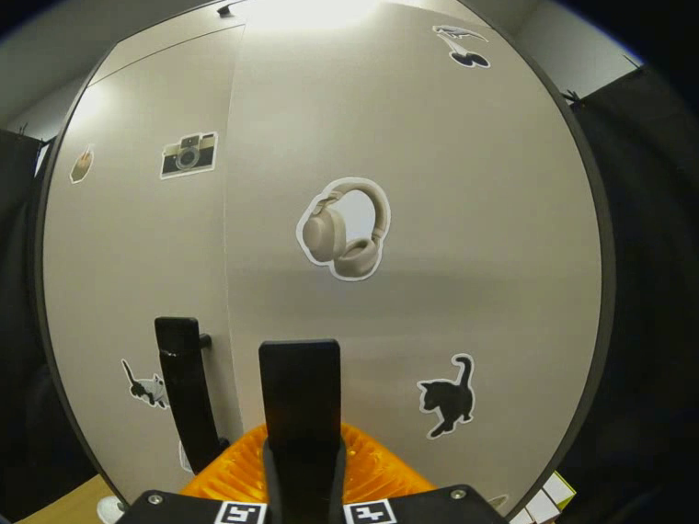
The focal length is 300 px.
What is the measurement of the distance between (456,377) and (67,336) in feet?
1.084

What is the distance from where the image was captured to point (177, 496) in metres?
0.048

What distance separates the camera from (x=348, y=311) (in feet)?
0.504

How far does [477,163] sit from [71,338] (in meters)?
0.369

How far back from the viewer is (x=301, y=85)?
0.166m

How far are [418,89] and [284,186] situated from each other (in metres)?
0.121

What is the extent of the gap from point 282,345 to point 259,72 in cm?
20.9

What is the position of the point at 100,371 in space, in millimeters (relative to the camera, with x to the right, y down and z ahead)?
(-218, 107, 173)

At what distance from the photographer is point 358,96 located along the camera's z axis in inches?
6.52

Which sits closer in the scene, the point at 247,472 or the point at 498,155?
the point at 247,472

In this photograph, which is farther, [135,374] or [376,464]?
[135,374]

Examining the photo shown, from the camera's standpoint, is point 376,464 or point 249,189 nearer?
point 376,464

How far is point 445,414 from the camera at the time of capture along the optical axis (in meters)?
0.151

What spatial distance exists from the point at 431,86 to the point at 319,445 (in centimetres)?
24.8

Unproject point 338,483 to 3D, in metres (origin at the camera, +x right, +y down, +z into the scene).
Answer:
(0.000, 0.089, 0.078)

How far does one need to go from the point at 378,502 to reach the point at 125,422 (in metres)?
0.248

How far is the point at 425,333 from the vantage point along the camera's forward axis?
15.3 cm

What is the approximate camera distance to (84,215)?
0.185 m

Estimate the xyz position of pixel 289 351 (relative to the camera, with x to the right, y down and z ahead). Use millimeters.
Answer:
(-24, 41, 112)

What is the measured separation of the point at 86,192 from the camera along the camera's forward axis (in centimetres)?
18.5

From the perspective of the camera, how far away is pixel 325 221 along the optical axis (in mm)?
157
